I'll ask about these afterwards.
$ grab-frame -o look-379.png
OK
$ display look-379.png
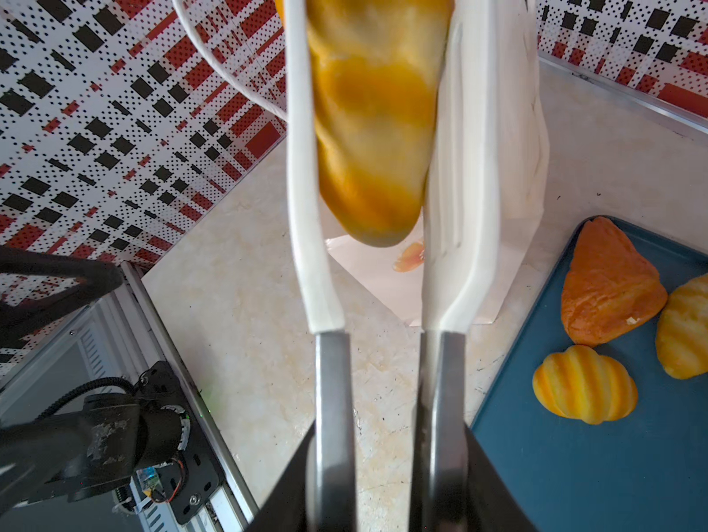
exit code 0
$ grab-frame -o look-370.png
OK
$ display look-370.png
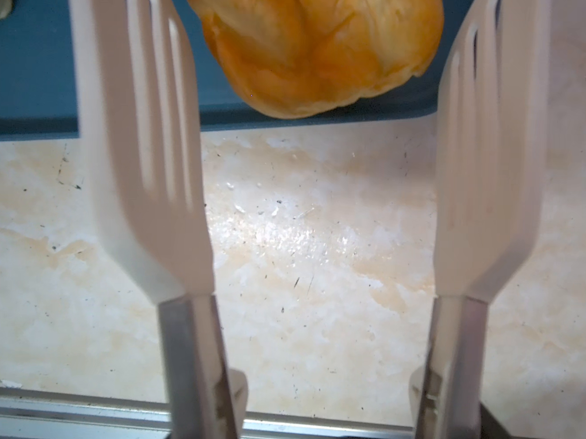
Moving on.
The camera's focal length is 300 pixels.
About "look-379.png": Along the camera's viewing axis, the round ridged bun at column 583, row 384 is 0.265 m out.
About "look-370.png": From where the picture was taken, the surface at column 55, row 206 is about 0.186 m away.
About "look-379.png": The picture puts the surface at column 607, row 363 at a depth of 0.273 m.
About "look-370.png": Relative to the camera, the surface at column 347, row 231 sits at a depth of 0.171 m.
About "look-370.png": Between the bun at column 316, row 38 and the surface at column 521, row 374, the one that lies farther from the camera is the surface at column 521, row 374.
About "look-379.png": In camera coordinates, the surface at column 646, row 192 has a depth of 0.344 m.
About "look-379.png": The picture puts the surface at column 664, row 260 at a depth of 0.312 m.
